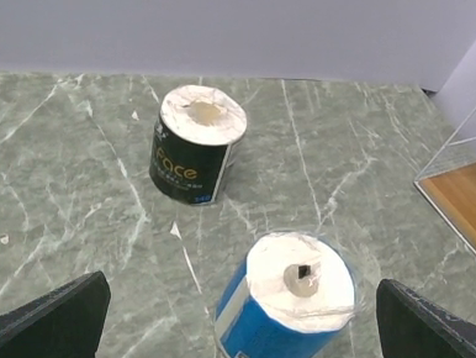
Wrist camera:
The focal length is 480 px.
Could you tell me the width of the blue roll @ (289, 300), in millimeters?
about 103 mm

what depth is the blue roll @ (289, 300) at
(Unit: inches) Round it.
about 17 in

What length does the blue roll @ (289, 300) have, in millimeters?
about 146 mm

